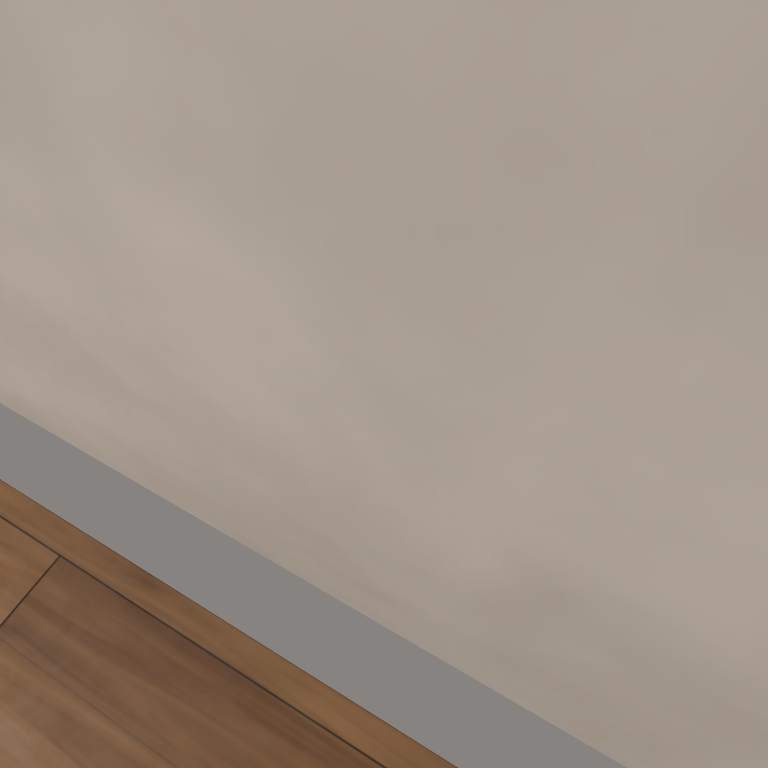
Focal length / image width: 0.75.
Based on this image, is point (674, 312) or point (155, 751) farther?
point (155, 751)

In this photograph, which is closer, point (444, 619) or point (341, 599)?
point (444, 619)

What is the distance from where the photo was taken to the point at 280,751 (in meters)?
0.773

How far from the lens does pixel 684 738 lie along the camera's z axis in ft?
1.748

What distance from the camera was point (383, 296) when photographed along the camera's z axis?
0.830 feet

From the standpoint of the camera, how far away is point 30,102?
27.4cm

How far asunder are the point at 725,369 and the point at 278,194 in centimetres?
17.6

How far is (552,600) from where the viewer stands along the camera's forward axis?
432 millimetres

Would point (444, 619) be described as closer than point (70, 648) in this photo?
Yes

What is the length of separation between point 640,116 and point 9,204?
38.3 cm

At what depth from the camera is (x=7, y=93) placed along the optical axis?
0.278 metres

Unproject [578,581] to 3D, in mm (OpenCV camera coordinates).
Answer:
(127, 129, 382)

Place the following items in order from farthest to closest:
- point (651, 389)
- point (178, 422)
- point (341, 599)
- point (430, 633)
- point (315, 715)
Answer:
1. point (341, 599)
2. point (315, 715)
3. point (430, 633)
4. point (178, 422)
5. point (651, 389)

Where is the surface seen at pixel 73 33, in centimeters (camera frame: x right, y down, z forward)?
(-11.9, -13.4, 22.4)

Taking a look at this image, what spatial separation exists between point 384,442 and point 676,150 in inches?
9.87

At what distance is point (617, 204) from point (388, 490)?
29.8 cm

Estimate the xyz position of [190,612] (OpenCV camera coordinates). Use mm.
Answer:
(-287, 338, 868)

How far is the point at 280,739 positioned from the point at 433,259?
0.780 meters

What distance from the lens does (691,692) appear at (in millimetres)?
434

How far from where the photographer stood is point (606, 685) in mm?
528

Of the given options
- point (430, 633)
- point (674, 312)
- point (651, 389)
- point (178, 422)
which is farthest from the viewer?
point (430, 633)

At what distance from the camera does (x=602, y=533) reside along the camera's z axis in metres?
0.317

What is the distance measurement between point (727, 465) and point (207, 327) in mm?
289
